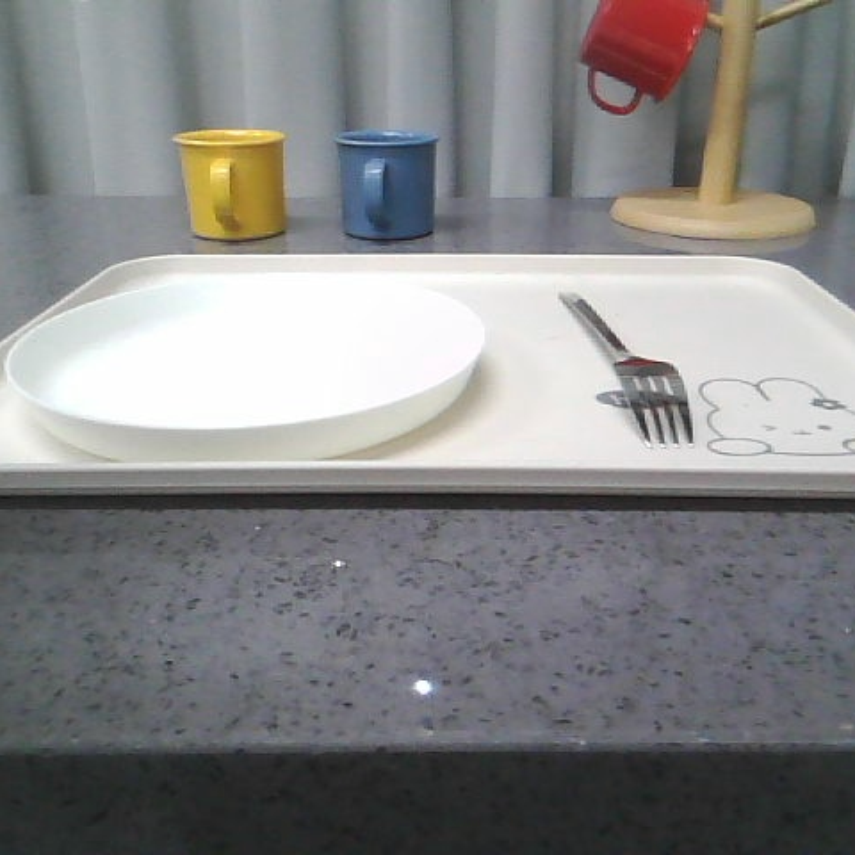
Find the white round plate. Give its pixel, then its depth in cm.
(89, 371), 37.0 cm
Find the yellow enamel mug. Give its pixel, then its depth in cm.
(234, 177), 58.9 cm
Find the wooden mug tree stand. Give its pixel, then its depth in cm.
(716, 211), 66.5 cm
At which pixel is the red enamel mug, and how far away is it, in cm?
(645, 47), 60.9 cm
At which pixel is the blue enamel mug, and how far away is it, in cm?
(387, 179), 59.4 cm
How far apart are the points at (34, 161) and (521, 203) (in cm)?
45.7
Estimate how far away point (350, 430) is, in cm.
28.4
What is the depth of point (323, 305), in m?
0.435
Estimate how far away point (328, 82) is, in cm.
75.3
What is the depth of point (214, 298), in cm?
42.7
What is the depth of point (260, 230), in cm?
61.2
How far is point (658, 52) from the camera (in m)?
0.610
